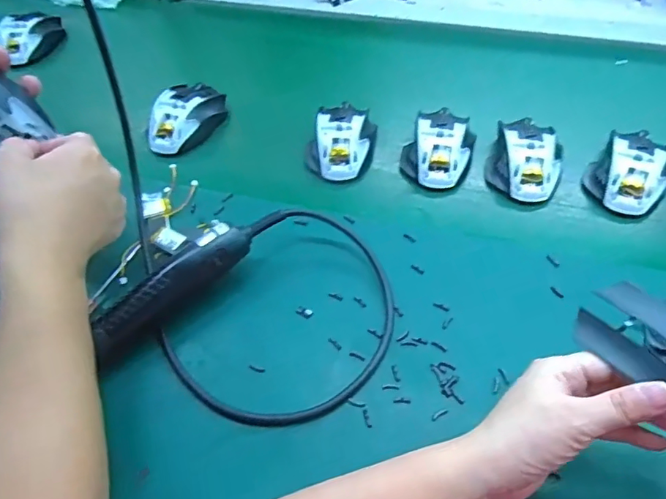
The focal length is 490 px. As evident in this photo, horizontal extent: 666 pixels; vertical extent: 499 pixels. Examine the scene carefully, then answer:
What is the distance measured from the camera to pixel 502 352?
39.8 centimetres

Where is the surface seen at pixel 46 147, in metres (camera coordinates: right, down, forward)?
(-0.248, -0.088, 0.426)

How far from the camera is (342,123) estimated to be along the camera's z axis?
1.768ft

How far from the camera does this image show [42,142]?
0.42 metres

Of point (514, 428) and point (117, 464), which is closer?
point (514, 428)

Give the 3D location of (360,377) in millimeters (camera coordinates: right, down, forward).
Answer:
(22, 102, 392)

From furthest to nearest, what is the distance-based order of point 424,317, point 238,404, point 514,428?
1. point 424,317
2. point 238,404
3. point 514,428

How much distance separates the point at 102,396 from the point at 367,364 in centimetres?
20.0

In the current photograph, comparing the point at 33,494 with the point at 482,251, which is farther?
the point at 482,251

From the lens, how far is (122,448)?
34.9 centimetres

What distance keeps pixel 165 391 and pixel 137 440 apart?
0.129ft

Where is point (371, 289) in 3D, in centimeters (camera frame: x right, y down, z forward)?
(3.4, 3.5, 43.8)

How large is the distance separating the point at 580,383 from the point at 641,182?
11.22 inches

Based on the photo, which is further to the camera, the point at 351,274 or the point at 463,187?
the point at 463,187

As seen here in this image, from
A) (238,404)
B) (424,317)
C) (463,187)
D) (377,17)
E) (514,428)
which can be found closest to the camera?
(514,428)

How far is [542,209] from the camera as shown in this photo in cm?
49.9

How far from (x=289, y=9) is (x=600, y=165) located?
0.52m

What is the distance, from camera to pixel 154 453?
0.35 m

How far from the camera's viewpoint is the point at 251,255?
45.4 centimetres

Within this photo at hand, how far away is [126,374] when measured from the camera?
0.38 m

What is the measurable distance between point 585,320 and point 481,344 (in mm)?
104

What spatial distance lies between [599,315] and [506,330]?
0.353ft

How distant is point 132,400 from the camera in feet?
1.21
